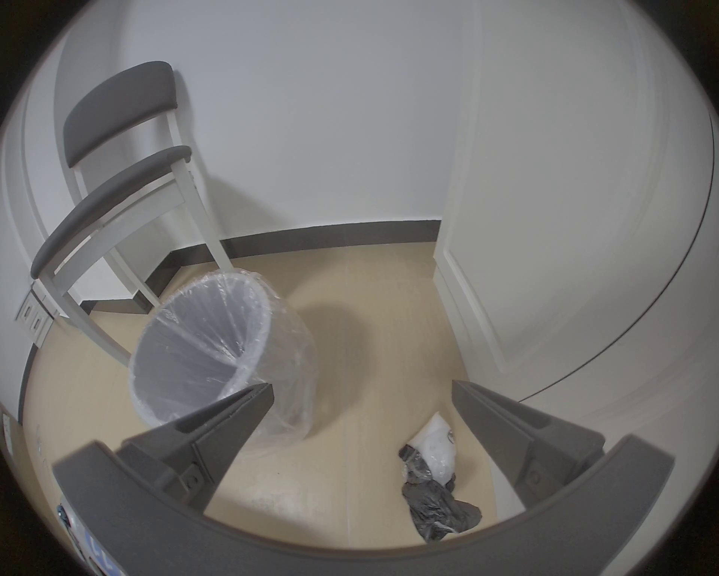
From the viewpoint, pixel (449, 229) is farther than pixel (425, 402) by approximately 6.6 centimetres.
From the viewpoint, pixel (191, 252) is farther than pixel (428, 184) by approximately 12.4 centimetres.
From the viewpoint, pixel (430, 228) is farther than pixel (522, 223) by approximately 45.6 centimetres.
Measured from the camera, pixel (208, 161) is 44.0 centimetres away.
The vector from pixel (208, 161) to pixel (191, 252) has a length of 41.5 centimetres.
